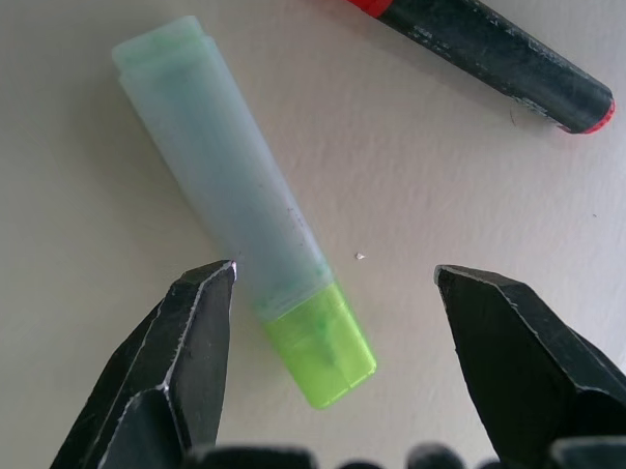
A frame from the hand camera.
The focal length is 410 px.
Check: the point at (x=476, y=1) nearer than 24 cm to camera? yes
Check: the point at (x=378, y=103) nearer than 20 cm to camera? yes
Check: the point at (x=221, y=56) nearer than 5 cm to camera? no
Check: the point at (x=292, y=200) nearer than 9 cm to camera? no
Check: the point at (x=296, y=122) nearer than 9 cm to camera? no
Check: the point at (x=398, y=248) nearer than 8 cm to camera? no
